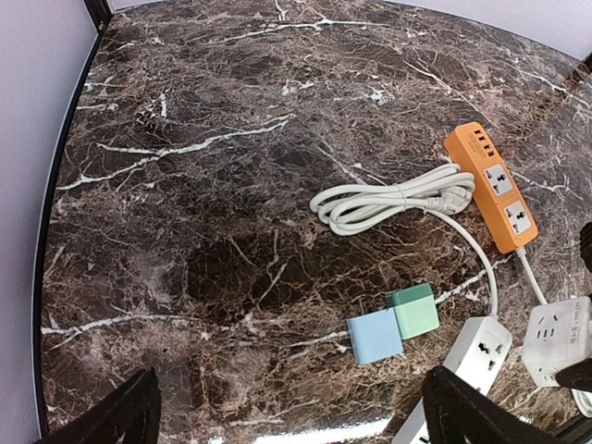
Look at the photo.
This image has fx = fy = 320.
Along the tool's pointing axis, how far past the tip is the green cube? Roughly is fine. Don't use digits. one hundred fifty millimetres
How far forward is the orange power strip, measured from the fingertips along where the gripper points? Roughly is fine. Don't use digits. two hundred twenty-two millimetres
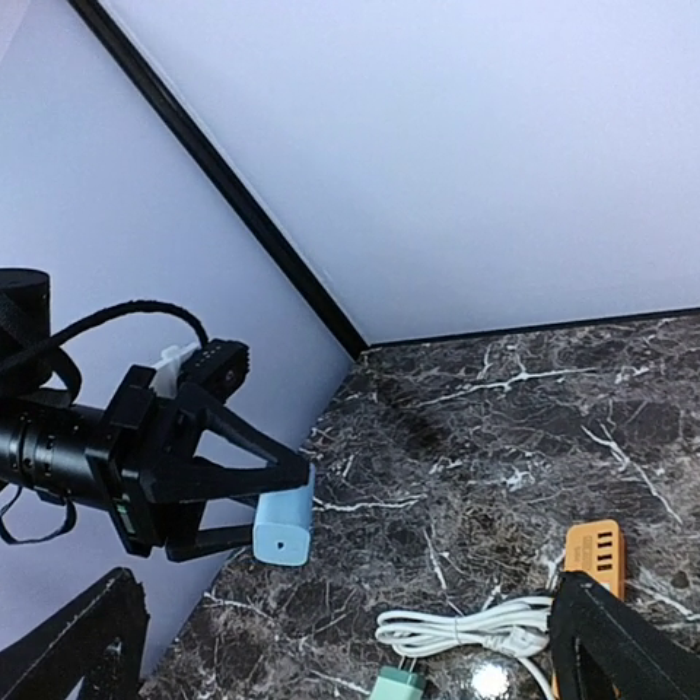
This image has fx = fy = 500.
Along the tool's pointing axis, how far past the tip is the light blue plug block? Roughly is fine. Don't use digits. one hundred nine millimetres
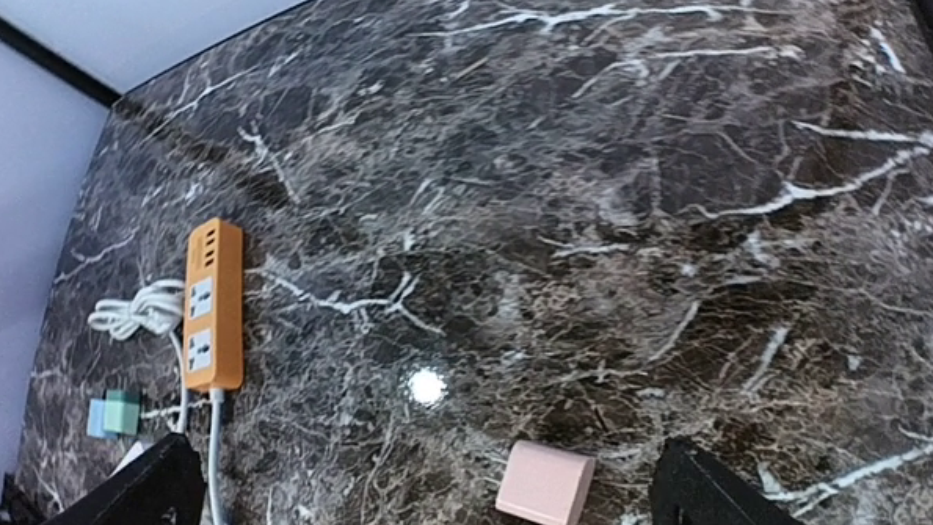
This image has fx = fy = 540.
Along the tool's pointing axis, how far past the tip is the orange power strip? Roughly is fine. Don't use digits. three hundred seven millimetres
